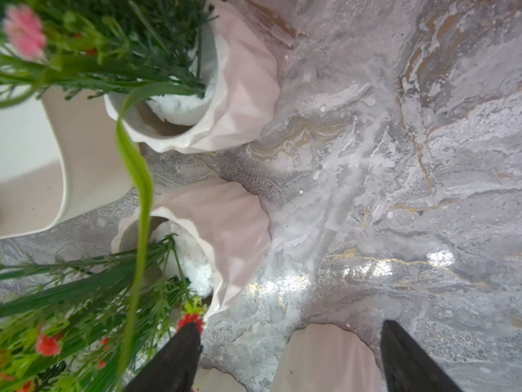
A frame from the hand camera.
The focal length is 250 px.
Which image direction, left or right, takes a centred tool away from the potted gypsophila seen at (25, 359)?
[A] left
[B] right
[B]
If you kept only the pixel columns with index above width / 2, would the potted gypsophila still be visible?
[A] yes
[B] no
[B]
